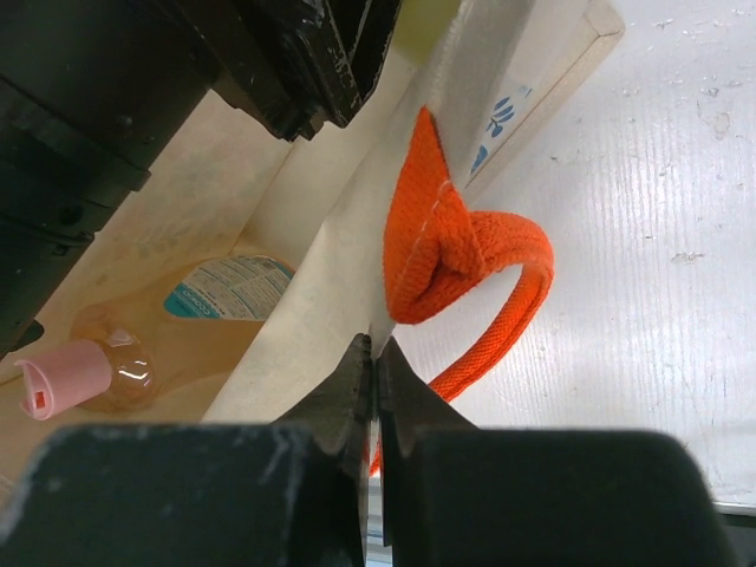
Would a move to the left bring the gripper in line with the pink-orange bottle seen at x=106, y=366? yes
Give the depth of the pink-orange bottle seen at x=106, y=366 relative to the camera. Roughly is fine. approx. 23 centimetres
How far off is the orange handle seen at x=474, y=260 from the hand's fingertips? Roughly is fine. approx. 5 centimetres
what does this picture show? a close-up of black gripper fingers at the edge of a cream-coloured bag with an orange strap, with a pink-capped bottle and a black object inside.
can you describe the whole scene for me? a black gripper is pinching the edge of a pale bag that has an orange fabric strap looping off it. inside the bag there's a clear bottle with a pink cap lying on its side, along with a chunky black object. the bag sits on a scuffed whitish surface.
